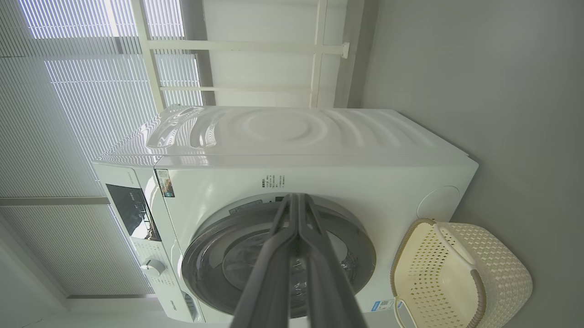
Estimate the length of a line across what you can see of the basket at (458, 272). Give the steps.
Actual size ≈ 31.2 cm
Edges: (390, 272), (529, 272)
Size in the image = 529 − 390 = 139 px
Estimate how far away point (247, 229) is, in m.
0.49
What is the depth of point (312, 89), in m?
1.32
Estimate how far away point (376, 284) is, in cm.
70.1
